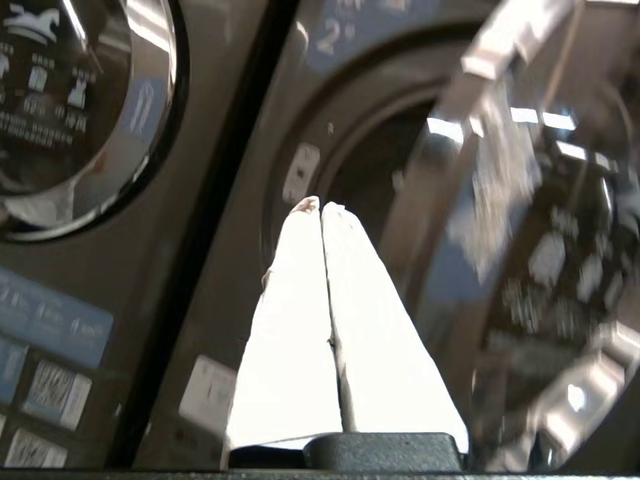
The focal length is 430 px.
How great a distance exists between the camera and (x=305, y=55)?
0.59 m

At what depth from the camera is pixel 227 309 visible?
632 mm

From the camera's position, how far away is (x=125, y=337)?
66.5 centimetres

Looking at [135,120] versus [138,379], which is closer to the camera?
[135,120]

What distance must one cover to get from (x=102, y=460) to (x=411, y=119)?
28.11 inches

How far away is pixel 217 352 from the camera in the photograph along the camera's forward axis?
0.63m

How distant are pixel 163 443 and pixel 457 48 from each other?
2.316 feet

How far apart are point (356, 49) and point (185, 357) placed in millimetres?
503

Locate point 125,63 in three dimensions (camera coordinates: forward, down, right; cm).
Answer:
(61.5, -25.7, -28.2)

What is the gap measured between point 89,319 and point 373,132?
1.691 ft

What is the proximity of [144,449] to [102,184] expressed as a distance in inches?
17.06

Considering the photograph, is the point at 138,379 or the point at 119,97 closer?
the point at 119,97

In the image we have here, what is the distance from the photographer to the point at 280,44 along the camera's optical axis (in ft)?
2.03

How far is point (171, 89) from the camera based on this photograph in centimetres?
61.0

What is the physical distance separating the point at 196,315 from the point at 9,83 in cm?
46.7

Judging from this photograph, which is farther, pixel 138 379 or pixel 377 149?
pixel 138 379

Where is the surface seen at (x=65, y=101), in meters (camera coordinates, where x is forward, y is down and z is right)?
(0.632, -0.210, -0.385)

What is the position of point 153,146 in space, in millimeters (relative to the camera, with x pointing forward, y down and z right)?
(624, -137, -244)

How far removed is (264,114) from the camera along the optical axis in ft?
2.01

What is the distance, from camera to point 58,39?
2.069ft

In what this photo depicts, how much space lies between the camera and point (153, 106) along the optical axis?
2.024ft
